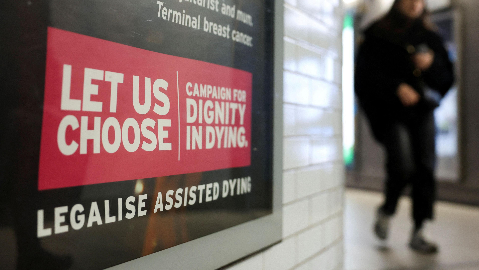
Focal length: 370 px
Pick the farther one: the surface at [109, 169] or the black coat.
the black coat
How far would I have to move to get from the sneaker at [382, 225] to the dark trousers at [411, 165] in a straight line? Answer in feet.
1.4 feet
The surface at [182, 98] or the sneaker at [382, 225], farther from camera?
the sneaker at [382, 225]
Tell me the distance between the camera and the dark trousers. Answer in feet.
7.7 feet
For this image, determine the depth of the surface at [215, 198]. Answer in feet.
3.6 feet
